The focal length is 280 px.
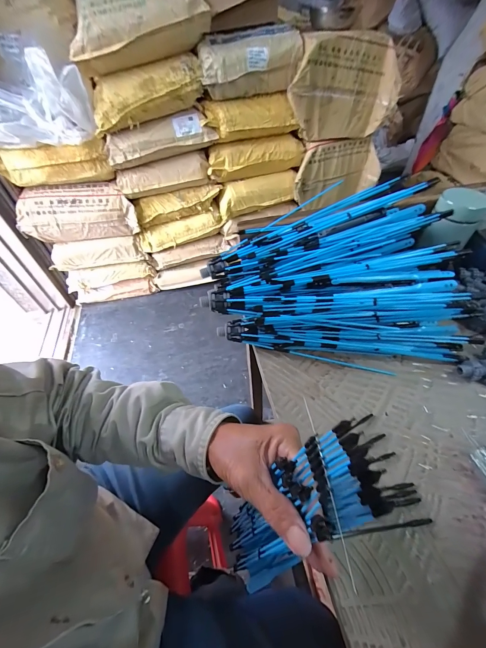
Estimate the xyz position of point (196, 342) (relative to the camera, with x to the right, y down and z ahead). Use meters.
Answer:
(-0.220, 0.088, 1.329)

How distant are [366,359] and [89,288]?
1383 mm

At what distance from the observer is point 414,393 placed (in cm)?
33.5

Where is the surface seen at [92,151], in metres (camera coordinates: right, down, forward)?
(-0.555, -0.638, 1.031)

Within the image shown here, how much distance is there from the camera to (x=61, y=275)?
131.4 cm

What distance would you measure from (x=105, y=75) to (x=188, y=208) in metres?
0.509

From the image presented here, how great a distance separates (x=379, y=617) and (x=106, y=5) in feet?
4.591

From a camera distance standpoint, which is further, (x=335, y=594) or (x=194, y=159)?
(x=194, y=159)

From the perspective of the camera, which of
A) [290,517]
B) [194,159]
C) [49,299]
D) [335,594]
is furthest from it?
[49,299]

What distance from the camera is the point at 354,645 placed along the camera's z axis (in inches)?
8.24

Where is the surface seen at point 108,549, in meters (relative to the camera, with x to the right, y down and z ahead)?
(-0.137, 0.230, 0.284)

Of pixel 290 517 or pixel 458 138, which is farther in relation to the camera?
pixel 458 138

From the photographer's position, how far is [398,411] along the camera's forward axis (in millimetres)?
321

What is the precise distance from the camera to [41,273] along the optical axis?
4.306ft

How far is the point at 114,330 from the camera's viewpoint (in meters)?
1.399

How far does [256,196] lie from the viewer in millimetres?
1299

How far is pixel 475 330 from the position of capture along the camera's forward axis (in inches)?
15.11

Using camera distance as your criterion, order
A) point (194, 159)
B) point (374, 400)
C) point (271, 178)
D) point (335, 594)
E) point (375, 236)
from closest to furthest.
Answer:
point (335, 594), point (374, 400), point (375, 236), point (194, 159), point (271, 178)

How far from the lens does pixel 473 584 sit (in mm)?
227

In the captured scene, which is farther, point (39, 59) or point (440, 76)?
point (440, 76)

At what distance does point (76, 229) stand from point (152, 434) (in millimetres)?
1242

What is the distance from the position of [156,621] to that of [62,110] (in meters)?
1.320

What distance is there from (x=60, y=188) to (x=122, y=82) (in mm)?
464
